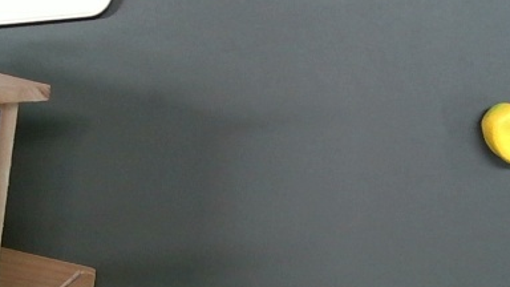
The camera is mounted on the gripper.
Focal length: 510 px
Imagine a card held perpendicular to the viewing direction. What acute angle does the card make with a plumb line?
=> 80 degrees.
